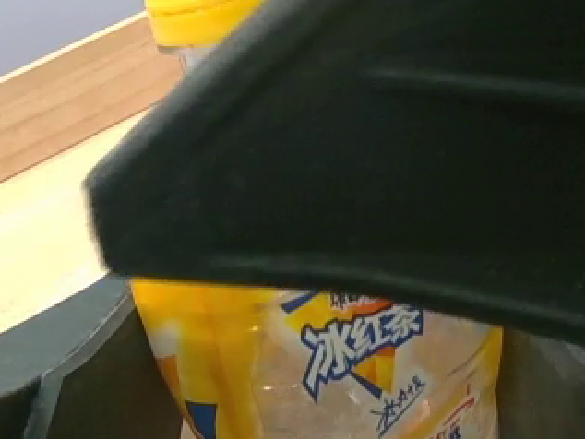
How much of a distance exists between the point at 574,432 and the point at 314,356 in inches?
1.25

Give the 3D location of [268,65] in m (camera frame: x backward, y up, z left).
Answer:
(-0.061, 0.013, 0.002)

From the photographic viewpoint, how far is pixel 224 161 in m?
0.066

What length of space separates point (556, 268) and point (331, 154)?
2.4 centimetres

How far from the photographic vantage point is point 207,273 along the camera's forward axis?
72mm

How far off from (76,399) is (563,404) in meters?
0.055

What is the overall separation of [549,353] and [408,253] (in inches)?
1.31

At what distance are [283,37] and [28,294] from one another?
0.272 metres

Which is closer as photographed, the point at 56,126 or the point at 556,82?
the point at 556,82

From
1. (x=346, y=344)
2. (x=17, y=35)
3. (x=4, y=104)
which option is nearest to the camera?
(x=346, y=344)

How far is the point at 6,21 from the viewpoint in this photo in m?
0.546

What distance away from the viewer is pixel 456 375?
0.325 feet

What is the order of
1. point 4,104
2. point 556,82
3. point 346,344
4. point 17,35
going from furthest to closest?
point 17,35 → point 4,104 → point 346,344 → point 556,82

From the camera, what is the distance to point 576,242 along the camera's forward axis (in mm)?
65

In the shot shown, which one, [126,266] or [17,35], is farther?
[17,35]

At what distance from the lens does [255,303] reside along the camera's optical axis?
0.092m

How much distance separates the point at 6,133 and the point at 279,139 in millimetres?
384

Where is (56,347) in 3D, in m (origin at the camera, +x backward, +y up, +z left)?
(-0.089, -0.015, 0.028)

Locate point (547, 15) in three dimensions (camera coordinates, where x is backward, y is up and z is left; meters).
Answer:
(-0.055, 0.016, -0.020)

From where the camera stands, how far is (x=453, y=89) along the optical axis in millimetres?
59

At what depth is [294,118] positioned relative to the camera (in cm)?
6.3

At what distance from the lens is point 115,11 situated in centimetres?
60.9

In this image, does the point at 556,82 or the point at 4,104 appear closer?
the point at 556,82
